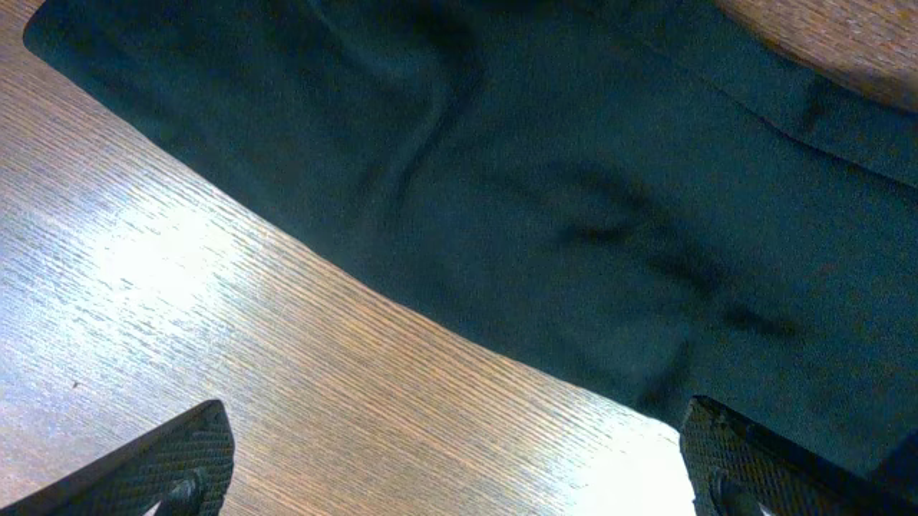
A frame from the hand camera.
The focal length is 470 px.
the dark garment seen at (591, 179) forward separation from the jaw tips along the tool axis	75 millimetres
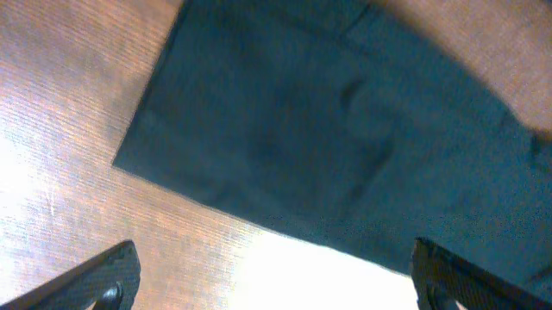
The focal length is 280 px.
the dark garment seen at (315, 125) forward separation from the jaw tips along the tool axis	78 millimetres
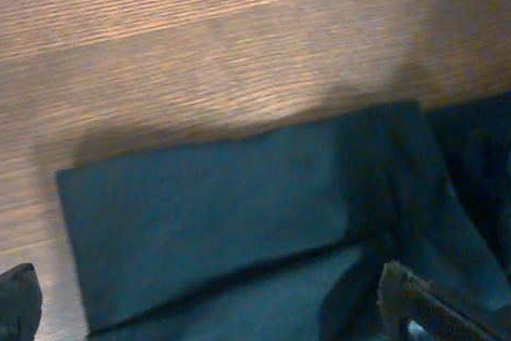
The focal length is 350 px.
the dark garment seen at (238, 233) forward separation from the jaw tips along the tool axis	86 millimetres
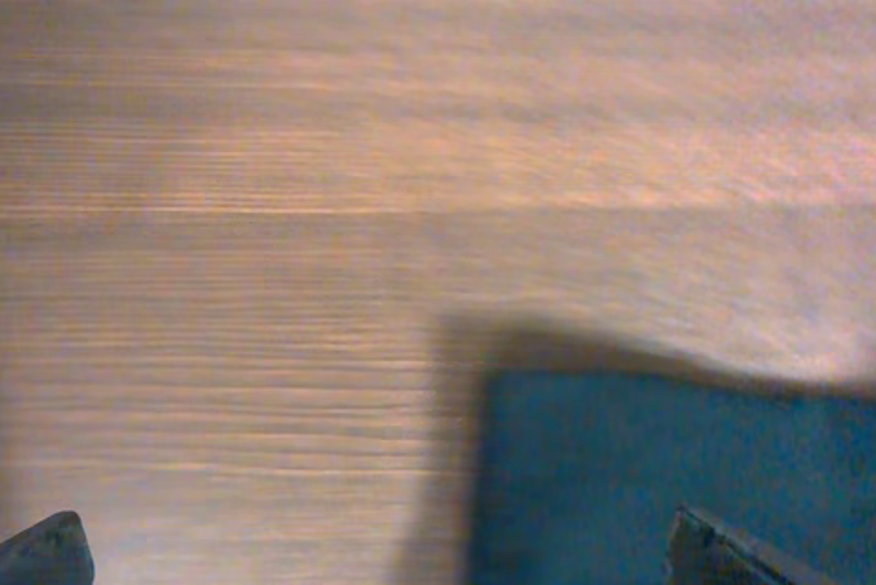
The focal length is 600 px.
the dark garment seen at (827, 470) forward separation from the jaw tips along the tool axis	116 millimetres
